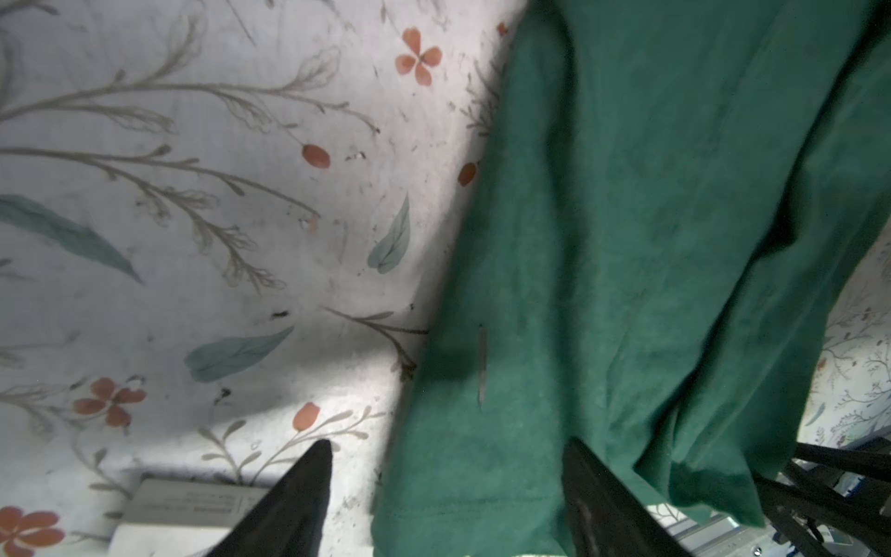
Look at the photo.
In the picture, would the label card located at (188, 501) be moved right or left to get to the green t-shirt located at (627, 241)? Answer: Right.
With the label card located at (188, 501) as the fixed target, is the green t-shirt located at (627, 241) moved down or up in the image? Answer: Down.
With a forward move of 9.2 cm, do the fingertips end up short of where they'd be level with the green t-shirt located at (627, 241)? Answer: Nope.
